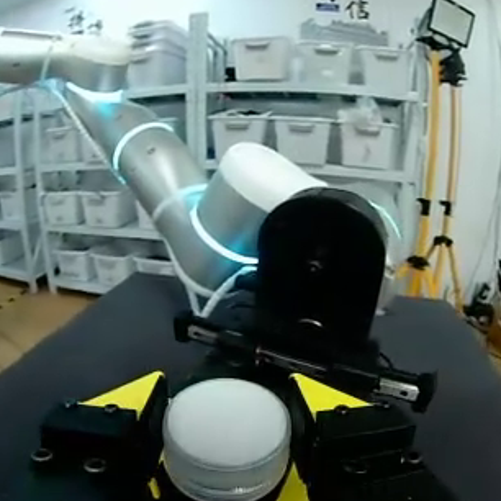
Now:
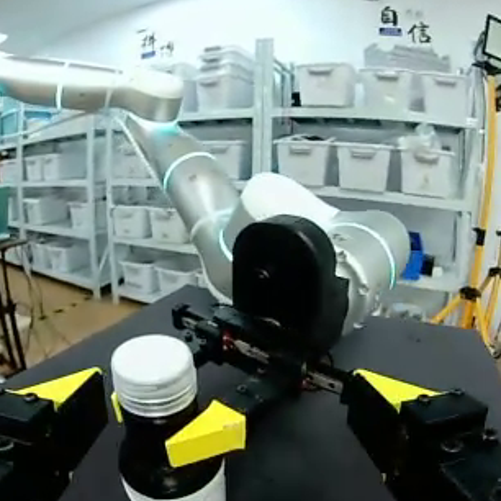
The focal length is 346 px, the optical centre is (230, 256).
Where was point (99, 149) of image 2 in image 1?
[26, 135]
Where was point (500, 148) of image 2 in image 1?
[442, 120]
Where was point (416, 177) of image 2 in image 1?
[357, 149]
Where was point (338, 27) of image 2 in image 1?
[274, 1]
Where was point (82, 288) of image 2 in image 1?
[18, 282]
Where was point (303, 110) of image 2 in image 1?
[239, 85]
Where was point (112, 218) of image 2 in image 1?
[43, 206]
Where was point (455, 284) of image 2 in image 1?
[401, 253]
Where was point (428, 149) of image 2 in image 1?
[369, 122]
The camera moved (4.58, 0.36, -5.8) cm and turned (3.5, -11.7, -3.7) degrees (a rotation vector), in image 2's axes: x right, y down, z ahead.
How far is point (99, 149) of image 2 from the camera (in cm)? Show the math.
In image 1: (26, 135)
Lens distortion: too large to triangulate
Depth ≈ 245.3 cm
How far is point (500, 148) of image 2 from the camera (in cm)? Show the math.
In image 1: (442, 120)
Lens distortion: too large to triangulate
Depth ≈ 150.2 cm
